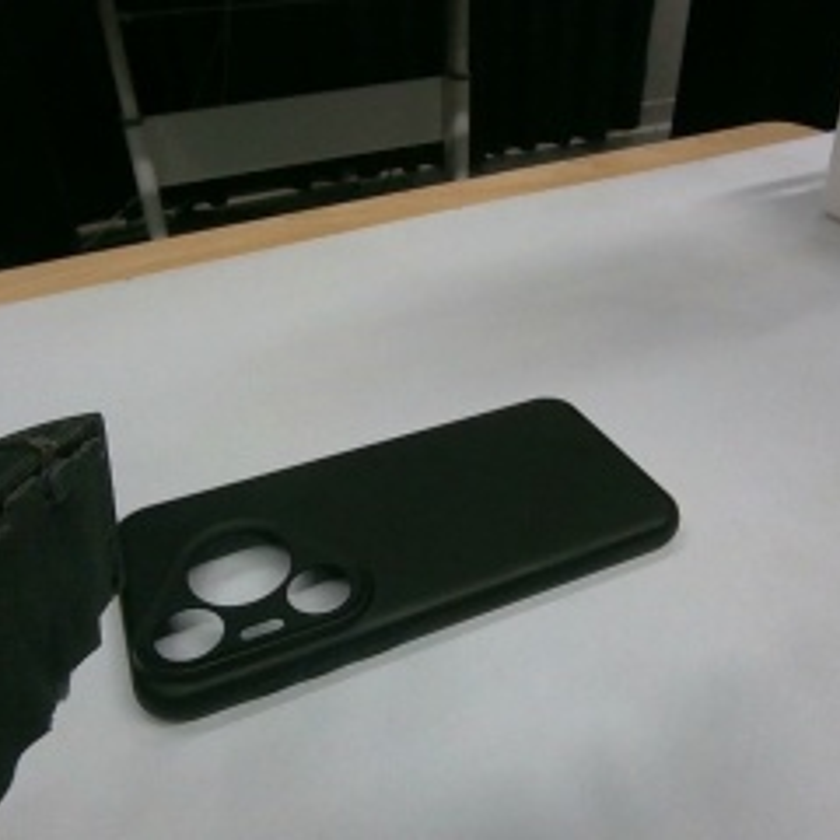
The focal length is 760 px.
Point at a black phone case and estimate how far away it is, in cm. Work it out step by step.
Pixel: (463, 516)
Opposite edges: (127, 627), (628, 460)
Size in pixels = √((628 - 127)² + (627 - 460)²) = 528 px
Real size ≈ 16.1 cm
Distance = focal length · real size / size in pixels = 760 · 16.1 / 528 = 23.2 cm
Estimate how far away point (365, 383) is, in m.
0.313
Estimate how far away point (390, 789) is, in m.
0.174
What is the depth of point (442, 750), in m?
0.181
